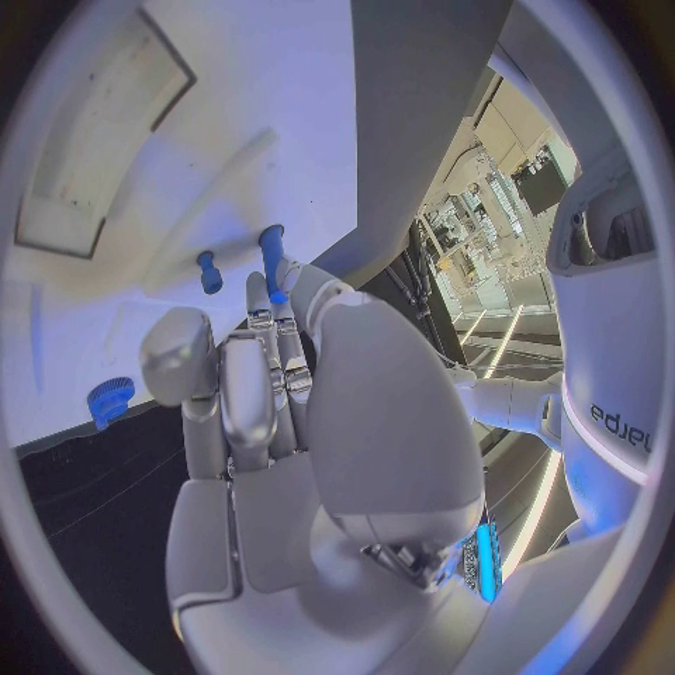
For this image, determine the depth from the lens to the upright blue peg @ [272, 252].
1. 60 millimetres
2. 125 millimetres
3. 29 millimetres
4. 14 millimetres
2
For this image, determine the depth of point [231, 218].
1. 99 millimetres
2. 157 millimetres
1
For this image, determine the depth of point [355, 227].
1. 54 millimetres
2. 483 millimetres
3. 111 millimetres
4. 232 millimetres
4
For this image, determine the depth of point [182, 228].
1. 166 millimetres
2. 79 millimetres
2
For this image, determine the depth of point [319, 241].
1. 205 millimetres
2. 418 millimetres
1
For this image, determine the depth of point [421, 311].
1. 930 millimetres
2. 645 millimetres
2
